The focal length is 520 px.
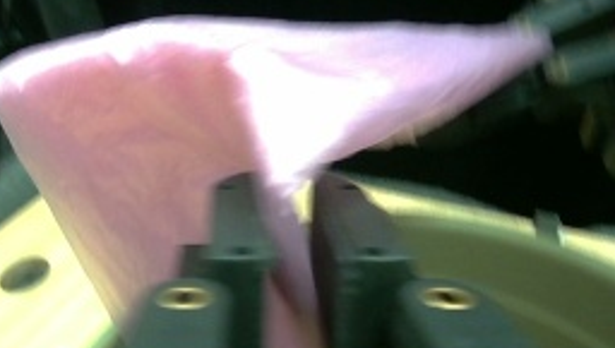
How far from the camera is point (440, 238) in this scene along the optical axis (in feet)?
0.711

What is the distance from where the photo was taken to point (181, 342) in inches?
2.40

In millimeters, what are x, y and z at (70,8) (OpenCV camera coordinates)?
(-643, -451, 1379)

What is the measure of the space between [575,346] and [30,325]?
0.409m

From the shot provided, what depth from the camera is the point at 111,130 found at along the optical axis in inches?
5.05

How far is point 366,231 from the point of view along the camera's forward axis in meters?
0.088

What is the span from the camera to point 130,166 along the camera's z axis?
132mm

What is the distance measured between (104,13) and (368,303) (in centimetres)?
158.9

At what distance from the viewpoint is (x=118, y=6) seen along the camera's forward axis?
1432 millimetres

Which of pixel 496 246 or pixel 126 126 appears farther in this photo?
pixel 496 246

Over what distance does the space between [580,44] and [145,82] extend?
16.9cm

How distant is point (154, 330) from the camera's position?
0.063 meters

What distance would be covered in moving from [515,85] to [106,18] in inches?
59.14

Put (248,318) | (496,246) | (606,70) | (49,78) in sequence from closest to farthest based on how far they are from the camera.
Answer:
(248,318) → (49,78) → (606,70) → (496,246)

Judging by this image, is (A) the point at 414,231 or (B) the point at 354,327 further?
(A) the point at 414,231

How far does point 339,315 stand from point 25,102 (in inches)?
3.75

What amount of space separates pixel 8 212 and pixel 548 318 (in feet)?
5.836

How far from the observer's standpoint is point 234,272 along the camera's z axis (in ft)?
0.256

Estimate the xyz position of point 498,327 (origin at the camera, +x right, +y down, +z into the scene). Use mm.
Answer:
(24, 20, 68)

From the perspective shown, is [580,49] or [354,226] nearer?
[354,226]

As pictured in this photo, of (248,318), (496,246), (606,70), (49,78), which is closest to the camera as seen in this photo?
(248,318)

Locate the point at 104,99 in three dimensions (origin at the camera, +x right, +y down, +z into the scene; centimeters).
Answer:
(-5.0, -1.8, 12.5)

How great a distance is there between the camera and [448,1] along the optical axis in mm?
973
